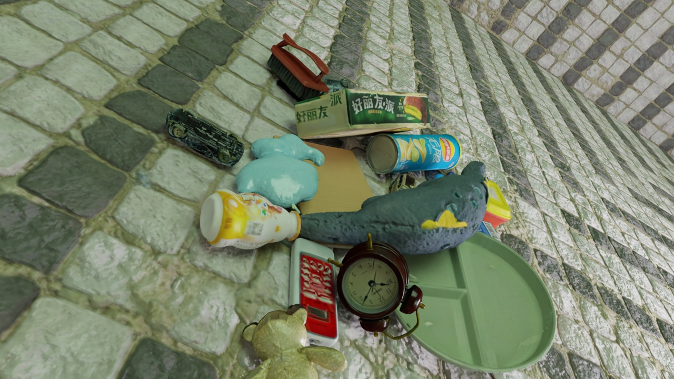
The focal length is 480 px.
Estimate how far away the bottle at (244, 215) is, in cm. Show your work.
Edges: (200, 216), (301, 224)
True size across the view ≈ 11.3 cm
Apparent size = √((301 − 200)² + (224 − 216)²) = 101 px
Distance = focal length × true size ÷ apparent size = 480 × 11.3 ÷ 101 = 53.7 cm
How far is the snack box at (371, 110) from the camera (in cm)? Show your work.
Edges: (295, 117), (427, 105)
True size across the view ≈ 22.6 cm
Apparent size = √((427 − 295)² + (117 − 105)²) = 133 px
Distance = focal length × true size ÷ apparent size = 480 × 22.6 ÷ 133 = 81.6 cm
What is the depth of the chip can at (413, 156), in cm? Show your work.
Edges: (366, 153), (461, 153)
True size across the view ≈ 17.4 cm
Apparent size = 461 − 366 = 95 px
Distance = focal length × true size ÷ apparent size = 480 × 17.4 ÷ 95 = 87.9 cm
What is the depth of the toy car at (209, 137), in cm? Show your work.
Edges: (166, 117), (241, 157)
True size across the view ≈ 11.0 cm
Apparent size = √((241 − 166)² + (157 − 117)²) = 85 px
Distance = focal length × true size ÷ apparent size = 480 × 11.0 ÷ 85 = 62.1 cm
